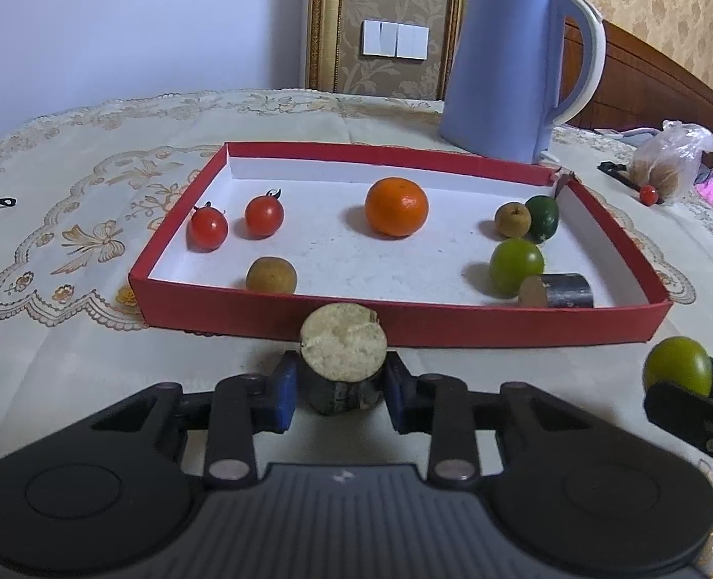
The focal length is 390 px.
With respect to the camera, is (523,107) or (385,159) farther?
(523,107)

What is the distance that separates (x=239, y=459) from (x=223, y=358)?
11.8cm

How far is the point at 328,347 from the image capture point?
13.5cm

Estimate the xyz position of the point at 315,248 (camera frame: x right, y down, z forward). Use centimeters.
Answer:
(-2.7, -2.6, 24.7)

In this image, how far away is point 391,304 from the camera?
165 millimetres

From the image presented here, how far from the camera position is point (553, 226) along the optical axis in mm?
271

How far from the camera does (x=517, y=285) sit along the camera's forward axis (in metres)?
0.215

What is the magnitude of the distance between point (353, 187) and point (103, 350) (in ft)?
0.756

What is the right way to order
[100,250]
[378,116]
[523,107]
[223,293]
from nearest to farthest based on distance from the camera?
1. [223,293]
2. [100,250]
3. [523,107]
4. [378,116]

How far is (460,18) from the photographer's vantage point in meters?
0.781

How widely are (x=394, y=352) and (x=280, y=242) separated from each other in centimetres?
13.9

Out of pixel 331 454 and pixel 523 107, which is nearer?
pixel 331 454

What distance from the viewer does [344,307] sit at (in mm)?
146

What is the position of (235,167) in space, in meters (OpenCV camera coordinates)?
(-0.105, -0.105, 0.312)

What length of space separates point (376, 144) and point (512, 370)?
0.319 meters

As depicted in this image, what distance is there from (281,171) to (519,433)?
0.963ft

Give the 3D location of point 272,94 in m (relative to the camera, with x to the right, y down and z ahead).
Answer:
(-0.140, -0.328, 0.580)

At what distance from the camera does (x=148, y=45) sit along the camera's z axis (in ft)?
2.302

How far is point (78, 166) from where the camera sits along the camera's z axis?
13.33 inches

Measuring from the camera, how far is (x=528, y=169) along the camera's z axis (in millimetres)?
322

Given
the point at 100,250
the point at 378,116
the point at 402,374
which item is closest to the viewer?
the point at 402,374

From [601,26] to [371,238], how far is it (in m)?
0.367

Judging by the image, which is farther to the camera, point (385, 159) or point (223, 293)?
point (385, 159)
